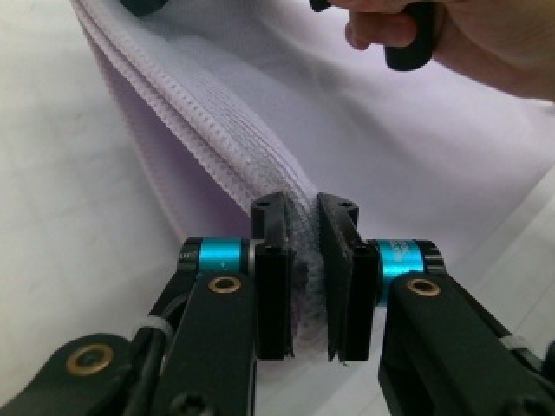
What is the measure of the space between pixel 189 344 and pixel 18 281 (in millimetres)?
99

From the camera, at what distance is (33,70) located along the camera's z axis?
175 millimetres

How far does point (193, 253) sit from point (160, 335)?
21 millimetres

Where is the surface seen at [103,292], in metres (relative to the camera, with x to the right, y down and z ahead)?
(-0.061, 0.030, 0.130)

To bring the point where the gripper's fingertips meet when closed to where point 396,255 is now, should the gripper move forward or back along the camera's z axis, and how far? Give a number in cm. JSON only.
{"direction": "back", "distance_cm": 3.3}

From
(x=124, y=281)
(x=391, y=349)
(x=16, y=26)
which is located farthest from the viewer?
(x=16, y=26)

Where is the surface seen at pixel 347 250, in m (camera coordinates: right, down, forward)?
(0.014, 0.009, 0.078)

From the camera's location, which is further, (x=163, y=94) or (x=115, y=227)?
(x=115, y=227)

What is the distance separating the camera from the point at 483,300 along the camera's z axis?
19.9 cm

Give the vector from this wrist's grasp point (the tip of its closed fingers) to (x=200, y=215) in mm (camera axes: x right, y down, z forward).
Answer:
(-39, -4, 45)

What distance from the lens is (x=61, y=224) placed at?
138 millimetres

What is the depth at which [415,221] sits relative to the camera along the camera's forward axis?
0.706 ft

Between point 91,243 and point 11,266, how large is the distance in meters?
0.026

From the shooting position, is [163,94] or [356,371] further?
[356,371]

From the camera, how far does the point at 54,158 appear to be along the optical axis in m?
0.152

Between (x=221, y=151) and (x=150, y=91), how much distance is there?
0.121ft

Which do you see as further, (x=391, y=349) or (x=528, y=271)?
(x=528, y=271)

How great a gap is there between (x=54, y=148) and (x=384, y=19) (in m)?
0.157

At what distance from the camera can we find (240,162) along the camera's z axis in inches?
3.94

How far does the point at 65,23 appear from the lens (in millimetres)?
201

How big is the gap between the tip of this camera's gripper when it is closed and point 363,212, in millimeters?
97

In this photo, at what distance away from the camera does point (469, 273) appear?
0.681 ft

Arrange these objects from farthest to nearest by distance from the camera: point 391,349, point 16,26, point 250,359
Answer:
1. point 16,26
2. point 391,349
3. point 250,359

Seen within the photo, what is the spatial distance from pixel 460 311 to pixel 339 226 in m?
0.031

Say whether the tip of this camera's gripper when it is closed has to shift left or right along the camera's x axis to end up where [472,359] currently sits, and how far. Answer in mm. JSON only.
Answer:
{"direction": "right", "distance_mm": 22}

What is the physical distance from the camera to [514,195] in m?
0.269

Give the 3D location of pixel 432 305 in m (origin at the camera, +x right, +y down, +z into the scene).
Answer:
(0.027, 0.017, 0.066)
